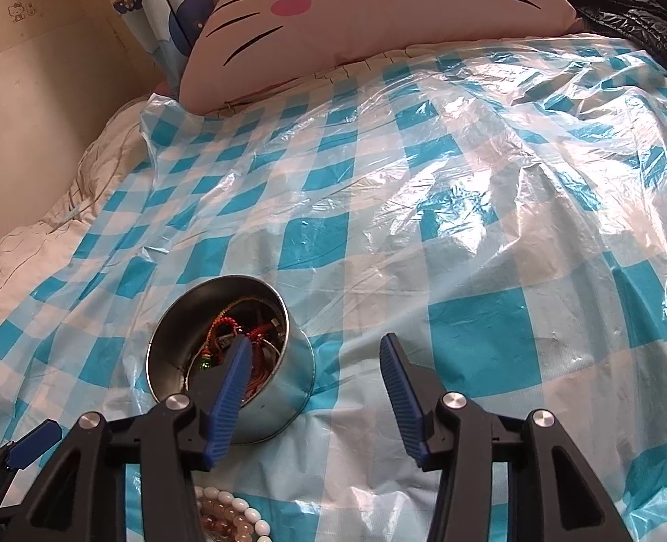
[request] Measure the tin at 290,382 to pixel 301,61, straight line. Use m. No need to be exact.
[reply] 0.75 metres
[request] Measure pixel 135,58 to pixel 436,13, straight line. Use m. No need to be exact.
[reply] 1.08 metres
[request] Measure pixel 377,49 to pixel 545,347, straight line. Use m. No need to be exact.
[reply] 0.73 metres
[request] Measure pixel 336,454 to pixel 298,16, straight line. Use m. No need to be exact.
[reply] 0.82 metres
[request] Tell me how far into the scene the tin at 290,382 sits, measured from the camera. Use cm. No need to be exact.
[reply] 15 centimetres
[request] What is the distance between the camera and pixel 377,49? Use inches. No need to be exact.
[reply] 23 inches
